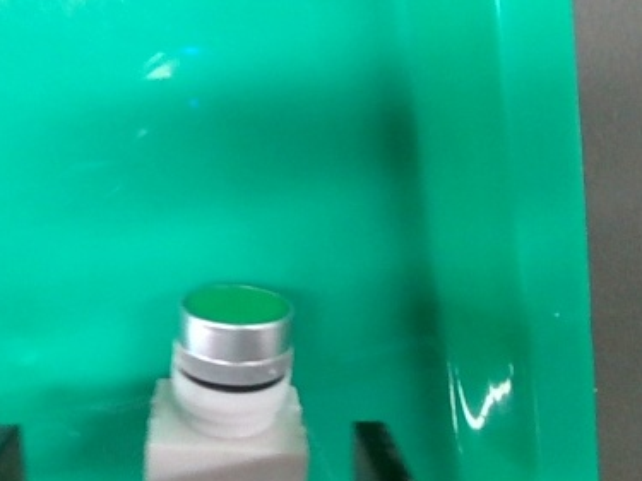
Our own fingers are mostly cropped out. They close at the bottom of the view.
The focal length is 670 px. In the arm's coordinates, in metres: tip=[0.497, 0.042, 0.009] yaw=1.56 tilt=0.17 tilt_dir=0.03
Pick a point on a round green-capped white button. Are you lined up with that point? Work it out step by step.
Round green-capped white button: at (226, 406)
Spot straight below the gripper: (189, 475)
Gap right in the image ≈ 0.010 m
Gap up in the image ≈ 0.024 m
Image right, in the arm's axes = (cos(yaw), sin(yaw)) = (cos(1.56), sin(1.56)) = (0.011, 1.000)
Image up, in the arm's axes = (-sin(yaw), cos(yaw)) = (-1.000, 0.011)
Move = gap right × image right + gap up × image up = 0.010 × (0.011, 1.000) + 0.024 × (-1.000, 0.011) = (-0.024, 0.010) m
New position = tip + move = (0.497, 0.042) + (-0.024, 0.010) = (0.473, 0.052) m
Distance to move = √((-0.024)² + 0.010²) = 0.026 m
Lined up (within 0.02 m)? 0.026 ≥ 0.02, so no
